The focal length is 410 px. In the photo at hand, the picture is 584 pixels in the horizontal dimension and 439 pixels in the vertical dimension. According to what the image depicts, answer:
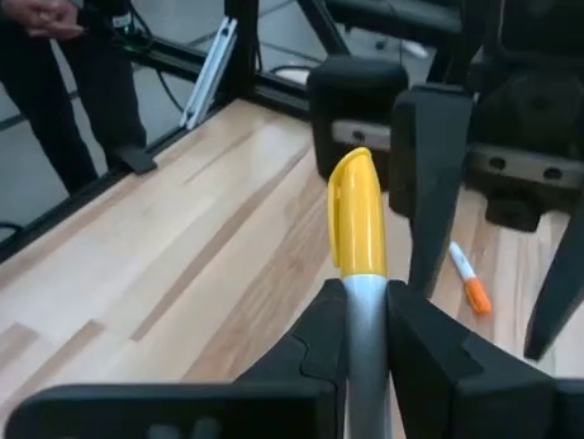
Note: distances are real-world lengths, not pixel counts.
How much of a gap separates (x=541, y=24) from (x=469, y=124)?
43 mm

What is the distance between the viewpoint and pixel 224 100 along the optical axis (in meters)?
0.597

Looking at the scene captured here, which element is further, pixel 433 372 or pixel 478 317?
pixel 478 317

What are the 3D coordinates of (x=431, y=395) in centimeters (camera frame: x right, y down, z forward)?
(2.3, 2.9, 6.6)

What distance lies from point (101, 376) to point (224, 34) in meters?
0.430

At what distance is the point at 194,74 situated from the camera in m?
0.623

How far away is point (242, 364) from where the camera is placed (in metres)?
0.305

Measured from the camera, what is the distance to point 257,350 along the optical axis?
1.032ft

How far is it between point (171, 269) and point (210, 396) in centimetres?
34.3

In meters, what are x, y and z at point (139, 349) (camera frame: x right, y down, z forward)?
(-0.110, 0.095, 0.308)

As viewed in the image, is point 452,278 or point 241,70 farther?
point 241,70

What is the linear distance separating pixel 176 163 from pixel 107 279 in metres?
0.172

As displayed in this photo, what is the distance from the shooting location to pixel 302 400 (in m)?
0.035

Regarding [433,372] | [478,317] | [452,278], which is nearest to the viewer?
[433,372]

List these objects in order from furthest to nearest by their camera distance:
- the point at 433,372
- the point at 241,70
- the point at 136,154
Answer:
the point at 241,70 > the point at 136,154 > the point at 433,372

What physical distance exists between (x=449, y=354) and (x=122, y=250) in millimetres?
356

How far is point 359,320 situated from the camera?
0.317 ft

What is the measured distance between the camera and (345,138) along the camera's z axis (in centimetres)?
18.5

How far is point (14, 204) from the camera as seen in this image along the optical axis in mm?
1736

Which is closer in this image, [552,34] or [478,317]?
[552,34]

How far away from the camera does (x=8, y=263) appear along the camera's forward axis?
1.162ft

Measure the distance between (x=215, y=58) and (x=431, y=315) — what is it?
0.526 metres

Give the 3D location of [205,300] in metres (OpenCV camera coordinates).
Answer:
(-0.070, 0.066, 0.345)
